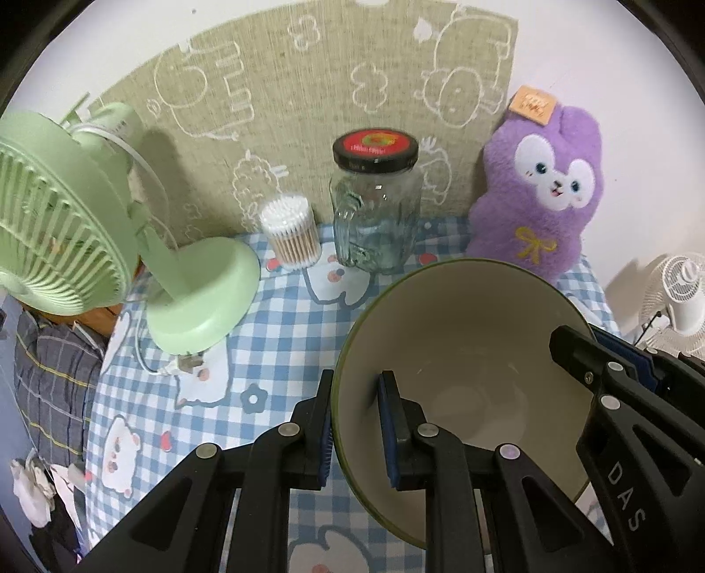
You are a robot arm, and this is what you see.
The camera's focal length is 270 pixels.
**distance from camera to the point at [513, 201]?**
around 8.2 inches

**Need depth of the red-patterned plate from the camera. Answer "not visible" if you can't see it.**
not visible

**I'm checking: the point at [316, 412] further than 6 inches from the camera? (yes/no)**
no

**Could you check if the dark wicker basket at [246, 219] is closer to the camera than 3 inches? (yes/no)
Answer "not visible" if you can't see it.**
not visible

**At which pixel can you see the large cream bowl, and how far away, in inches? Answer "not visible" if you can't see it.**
[466, 352], 5.6 inches

